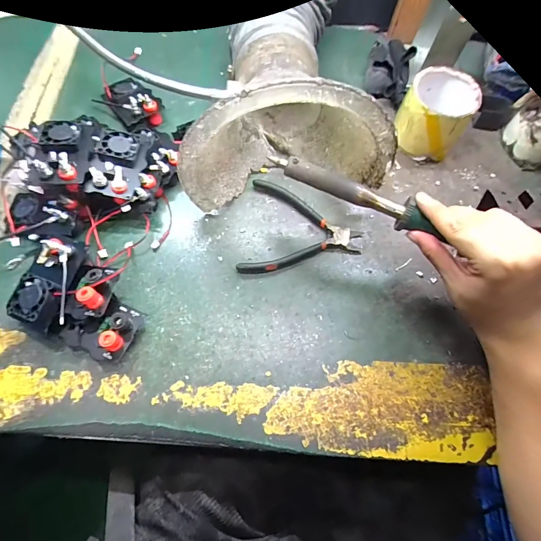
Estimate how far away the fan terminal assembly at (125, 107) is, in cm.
44.4
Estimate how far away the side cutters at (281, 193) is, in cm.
40.0
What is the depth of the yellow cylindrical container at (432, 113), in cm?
43.5
